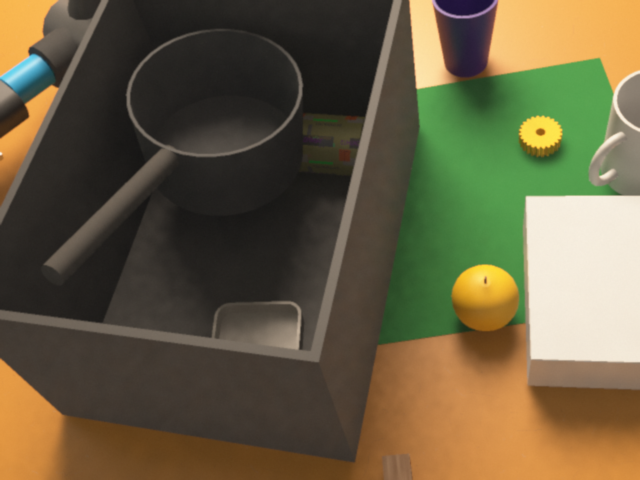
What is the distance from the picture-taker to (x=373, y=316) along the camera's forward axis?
796mm

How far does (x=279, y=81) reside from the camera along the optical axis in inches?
34.98

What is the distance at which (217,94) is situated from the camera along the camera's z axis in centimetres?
93.6

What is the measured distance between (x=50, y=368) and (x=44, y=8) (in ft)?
2.167

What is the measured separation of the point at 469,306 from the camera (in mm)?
790

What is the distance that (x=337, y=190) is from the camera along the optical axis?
0.943m

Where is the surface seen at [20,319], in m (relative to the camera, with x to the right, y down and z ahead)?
(-0.230, 0.061, 0.651)

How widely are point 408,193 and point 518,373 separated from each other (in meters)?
0.237

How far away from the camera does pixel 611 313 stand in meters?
0.755

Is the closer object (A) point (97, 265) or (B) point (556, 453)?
(B) point (556, 453)

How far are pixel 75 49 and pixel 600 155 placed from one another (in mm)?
615

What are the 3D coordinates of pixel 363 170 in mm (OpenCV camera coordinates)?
(35, -56, 682)

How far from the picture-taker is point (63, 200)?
2.614ft

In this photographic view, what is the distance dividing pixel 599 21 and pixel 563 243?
0.367 metres

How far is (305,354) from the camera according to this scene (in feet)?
1.963

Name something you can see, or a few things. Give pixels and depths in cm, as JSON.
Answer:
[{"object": "mug", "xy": [621, 142], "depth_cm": 82.0}, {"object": "cup", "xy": [465, 34], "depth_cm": 94.1}]

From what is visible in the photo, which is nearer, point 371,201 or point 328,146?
point 371,201

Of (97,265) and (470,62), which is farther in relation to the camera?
(470,62)
